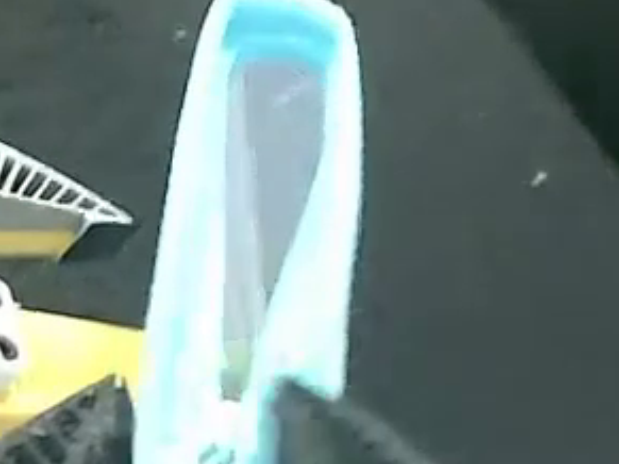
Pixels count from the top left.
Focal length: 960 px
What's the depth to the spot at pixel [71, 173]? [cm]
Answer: about 37.4 cm
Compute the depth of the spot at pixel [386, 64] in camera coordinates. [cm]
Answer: about 47.4 cm
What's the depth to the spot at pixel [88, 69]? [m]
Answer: about 0.401 m
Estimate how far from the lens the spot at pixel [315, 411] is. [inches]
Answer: about 4.9 in
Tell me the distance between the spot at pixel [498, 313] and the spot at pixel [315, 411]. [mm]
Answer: about 310 mm
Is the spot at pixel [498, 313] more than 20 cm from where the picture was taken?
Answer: yep
